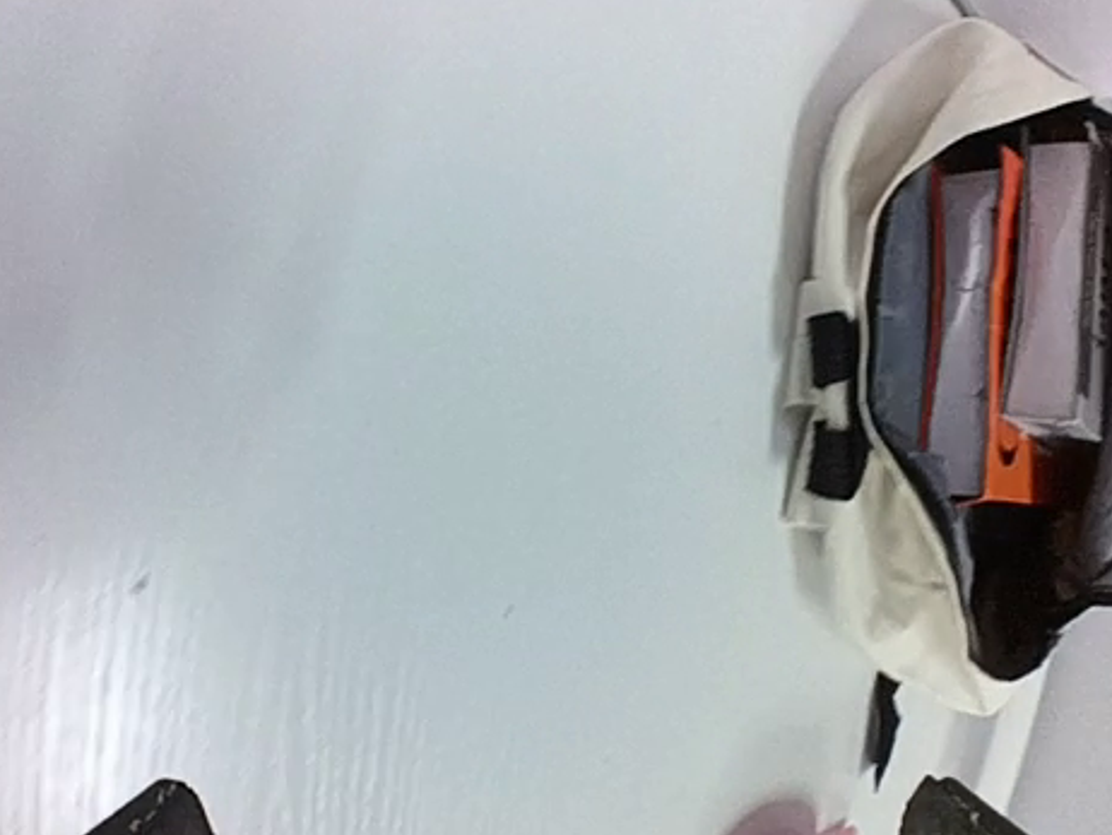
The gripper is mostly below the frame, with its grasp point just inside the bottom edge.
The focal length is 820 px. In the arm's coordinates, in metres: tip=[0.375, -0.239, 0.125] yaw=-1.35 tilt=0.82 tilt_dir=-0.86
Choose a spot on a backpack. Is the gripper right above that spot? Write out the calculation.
Backpack: at (862, 169)
Going straight down, the gripper lands at: (219, 599)
Offset right in the picture ≈ 0.237 m
Offset up in the picture ≈ 0.129 m
Picture right, in the arm's axes = (cos(yaw), sin(yaw)) = (cos(-1.35), sin(-1.35)) = (0.219, -0.976)
Picture up, in the arm's axes = (-sin(yaw), cos(yaw)) = (0.976, 0.219)
Move = offset right × picture right + offset up × picture up = 0.237 × (0.219, -0.976) + 0.129 × (0.976, 0.219) = (0.178, -0.203) m
Target = tip + move = (0.375, -0.239) + (0.178, -0.203) = (0.553, -0.442) m
Distance to move = √(0.178² + (-0.203)²) = 0.270 m
Lined up (within 0.02 m)? 0.270 ≥ 0.02, so no
